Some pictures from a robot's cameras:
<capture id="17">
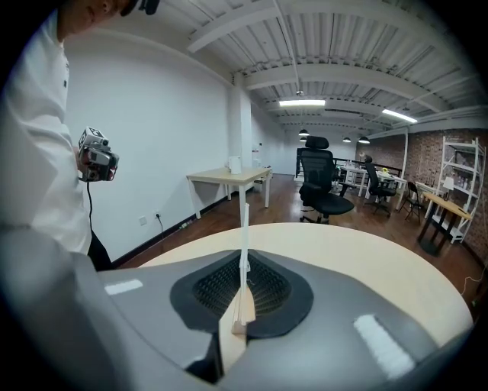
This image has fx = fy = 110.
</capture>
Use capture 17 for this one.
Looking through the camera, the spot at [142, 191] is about 1.04m away.
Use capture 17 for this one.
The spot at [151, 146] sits 1.07m from the camera.
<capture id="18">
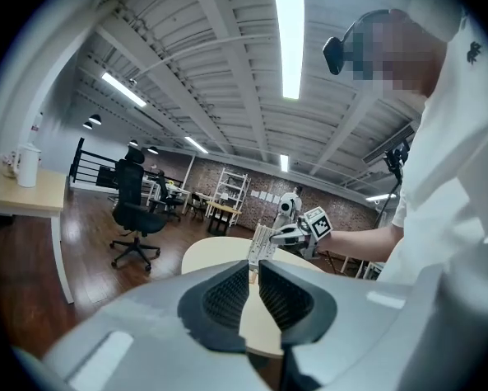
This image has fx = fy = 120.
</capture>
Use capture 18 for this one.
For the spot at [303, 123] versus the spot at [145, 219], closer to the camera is the spot at [145, 219].
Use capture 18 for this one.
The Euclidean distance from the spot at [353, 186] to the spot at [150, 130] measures 8.84m.
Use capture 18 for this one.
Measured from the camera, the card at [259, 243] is 0.38m away.
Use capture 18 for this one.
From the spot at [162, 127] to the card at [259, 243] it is 5.82m.
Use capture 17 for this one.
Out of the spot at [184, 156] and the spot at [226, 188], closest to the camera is the spot at [184, 156].
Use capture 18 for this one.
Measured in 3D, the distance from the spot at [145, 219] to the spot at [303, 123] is 3.12m.
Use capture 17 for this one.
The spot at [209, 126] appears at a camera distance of 1.79m.
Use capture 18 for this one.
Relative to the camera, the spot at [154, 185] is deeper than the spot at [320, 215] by 3.26m.
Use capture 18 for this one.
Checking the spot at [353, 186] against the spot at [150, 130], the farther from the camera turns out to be the spot at [150, 130].
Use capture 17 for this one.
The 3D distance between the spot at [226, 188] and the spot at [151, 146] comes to 1.65m.
